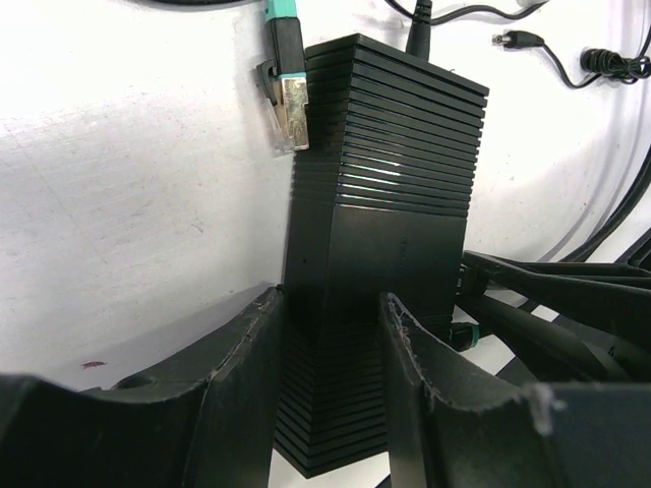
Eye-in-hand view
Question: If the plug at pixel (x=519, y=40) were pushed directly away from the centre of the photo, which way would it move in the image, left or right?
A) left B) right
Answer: B) right

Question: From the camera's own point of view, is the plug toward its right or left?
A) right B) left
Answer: A) right

